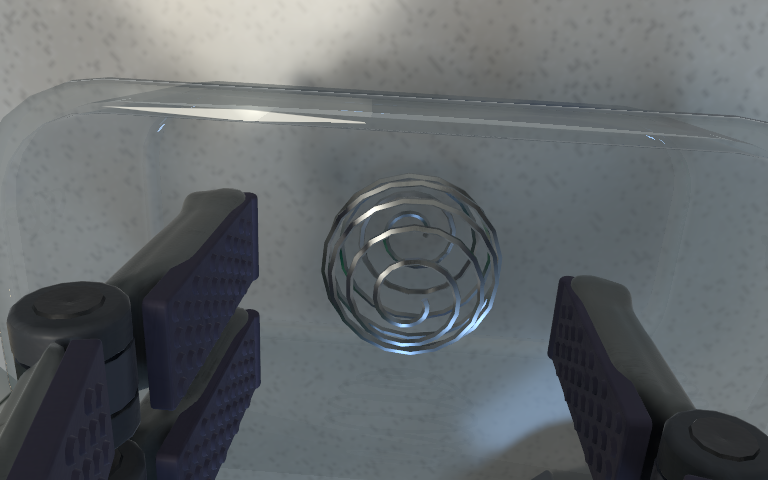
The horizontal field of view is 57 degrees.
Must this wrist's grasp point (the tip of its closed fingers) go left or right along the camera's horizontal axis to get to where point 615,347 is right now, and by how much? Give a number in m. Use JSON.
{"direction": "right", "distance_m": 0.034}

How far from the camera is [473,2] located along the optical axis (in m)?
0.171

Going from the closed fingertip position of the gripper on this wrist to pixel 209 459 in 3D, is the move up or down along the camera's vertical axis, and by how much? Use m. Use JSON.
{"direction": "down", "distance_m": 0.018}

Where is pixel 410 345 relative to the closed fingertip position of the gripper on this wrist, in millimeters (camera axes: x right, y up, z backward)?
(3, -4, -27)

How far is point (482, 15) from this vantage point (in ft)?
0.563

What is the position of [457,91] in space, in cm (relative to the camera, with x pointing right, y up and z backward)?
(1.9, 3.8, -17.9)

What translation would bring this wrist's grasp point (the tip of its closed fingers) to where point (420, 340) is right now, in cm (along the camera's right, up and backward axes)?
(0.5, -0.3, -2.6)

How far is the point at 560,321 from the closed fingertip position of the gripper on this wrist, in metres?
0.033

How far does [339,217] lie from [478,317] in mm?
40

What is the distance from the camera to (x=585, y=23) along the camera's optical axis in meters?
0.171

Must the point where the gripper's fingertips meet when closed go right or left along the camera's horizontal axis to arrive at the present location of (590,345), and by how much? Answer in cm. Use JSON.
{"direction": "right", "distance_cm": 3.1}

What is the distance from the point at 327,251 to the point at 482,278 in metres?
0.037

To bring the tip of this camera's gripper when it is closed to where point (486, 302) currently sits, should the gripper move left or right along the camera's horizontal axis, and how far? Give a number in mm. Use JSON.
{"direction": "right", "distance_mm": 21}

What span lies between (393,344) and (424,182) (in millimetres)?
41

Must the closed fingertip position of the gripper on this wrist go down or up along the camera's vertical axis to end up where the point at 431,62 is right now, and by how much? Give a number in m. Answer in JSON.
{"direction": "up", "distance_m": 0.064}

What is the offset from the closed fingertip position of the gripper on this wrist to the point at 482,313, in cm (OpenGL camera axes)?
(2.0, 0.2, -3.5)

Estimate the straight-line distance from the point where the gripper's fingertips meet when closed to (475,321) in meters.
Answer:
0.033

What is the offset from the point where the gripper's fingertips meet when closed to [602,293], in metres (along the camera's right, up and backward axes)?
(0.037, 0.009, -0.001)

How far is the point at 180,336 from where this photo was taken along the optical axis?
10.0 cm

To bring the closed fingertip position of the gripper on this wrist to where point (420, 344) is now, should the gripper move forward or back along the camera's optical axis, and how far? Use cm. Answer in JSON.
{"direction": "forward", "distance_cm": 2.7}
